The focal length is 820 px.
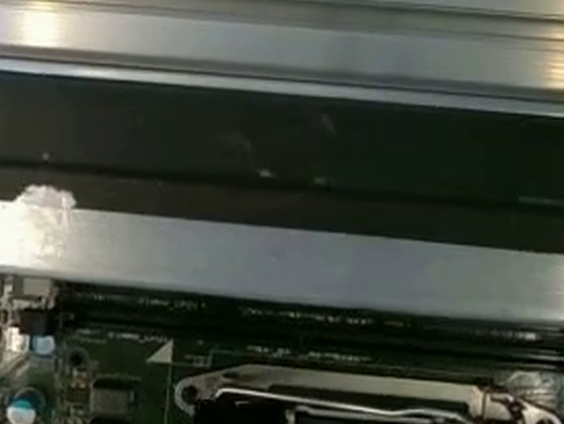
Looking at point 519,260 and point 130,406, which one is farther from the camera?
point 130,406

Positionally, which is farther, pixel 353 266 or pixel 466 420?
pixel 466 420

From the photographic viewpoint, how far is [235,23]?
0.250 m

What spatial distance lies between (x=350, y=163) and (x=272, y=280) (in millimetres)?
13

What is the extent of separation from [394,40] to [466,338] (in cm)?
9.1

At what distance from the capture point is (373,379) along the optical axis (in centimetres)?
22.7

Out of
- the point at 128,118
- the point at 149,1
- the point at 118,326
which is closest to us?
the point at 128,118

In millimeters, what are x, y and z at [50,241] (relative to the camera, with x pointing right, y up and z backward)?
(-21, -3, -73)

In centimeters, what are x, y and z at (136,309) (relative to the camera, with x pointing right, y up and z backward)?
(-4.0, -2.6, -22.3)

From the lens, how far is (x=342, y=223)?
0.244 feet

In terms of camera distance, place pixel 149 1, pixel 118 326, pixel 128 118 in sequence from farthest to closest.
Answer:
pixel 149 1 → pixel 118 326 → pixel 128 118

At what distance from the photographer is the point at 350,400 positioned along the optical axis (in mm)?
226

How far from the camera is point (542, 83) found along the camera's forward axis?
0.257m

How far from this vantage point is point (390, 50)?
25.4 centimetres

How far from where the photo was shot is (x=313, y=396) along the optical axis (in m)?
0.225

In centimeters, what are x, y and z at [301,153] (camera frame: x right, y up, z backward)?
(0.2, 0.5, -7.2)

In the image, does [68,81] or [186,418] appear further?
[186,418]

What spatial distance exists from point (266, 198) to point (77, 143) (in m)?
0.018

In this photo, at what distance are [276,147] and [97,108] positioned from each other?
0.016 metres

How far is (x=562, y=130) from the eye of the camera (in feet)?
0.245

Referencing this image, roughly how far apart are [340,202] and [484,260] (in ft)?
0.045

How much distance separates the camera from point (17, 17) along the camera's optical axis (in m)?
0.244

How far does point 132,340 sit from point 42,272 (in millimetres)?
155
